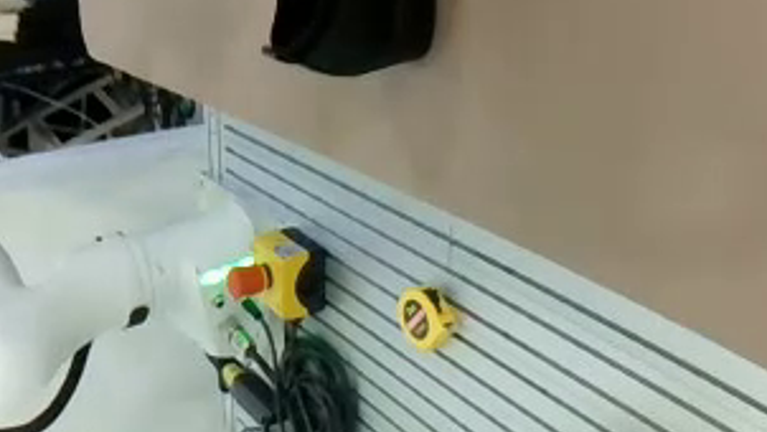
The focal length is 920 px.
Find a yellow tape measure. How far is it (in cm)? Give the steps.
Position in the image: (425, 311)
Edge pixels: (412, 288), (441, 345)
Apparent size = √((441 - 412)² + (345 - 288)²) = 64 px
True size ≈ 6.0 cm
Depth = focal length × true size / apparent size = 920 × 6.0 / 64 = 86.2 cm
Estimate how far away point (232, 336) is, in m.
1.159
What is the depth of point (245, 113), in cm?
81.4
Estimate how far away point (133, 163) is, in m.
2.229
